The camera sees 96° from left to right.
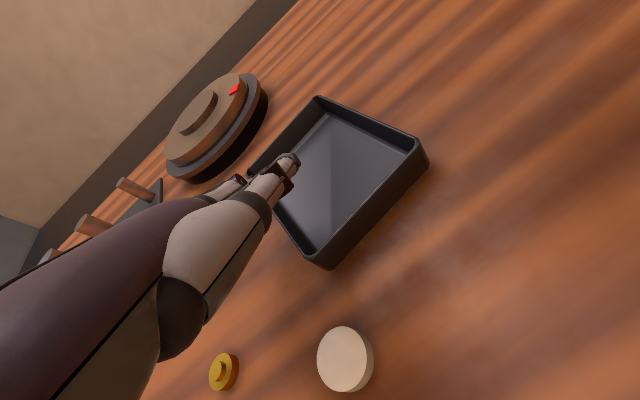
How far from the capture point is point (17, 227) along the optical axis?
4633mm

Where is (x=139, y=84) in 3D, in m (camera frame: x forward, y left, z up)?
(4.280, 2.664, 1.705)

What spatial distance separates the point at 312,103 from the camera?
32.2cm

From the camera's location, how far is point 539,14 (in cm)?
23.8

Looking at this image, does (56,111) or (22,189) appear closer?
(56,111)

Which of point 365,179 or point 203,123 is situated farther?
point 203,123

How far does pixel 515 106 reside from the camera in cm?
21.0

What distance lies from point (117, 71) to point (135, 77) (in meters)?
0.217

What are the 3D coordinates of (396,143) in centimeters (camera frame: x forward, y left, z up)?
(24.4, -6.4, 4.8)

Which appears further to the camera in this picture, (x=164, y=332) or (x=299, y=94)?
(x=299, y=94)

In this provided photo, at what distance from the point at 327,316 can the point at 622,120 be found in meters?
0.218

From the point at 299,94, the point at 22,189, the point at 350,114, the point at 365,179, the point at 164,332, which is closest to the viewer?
the point at 164,332

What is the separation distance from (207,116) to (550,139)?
1.320 feet

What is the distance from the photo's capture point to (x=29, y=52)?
3640mm

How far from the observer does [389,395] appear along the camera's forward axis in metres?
0.165

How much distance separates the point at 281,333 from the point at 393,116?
8.48 inches

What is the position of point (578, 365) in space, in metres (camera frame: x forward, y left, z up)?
(0.130, -0.116, -0.074)

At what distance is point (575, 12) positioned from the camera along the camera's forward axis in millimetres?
220

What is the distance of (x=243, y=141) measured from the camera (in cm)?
41.0

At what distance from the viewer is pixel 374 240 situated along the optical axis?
22.1 centimetres

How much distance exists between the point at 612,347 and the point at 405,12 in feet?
1.225

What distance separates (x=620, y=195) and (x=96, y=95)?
5437 millimetres

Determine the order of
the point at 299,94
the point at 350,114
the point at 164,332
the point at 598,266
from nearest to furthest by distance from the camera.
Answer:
the point at 164,332 → the point at 598,266 → the point at 350,114 → the point at 299,94
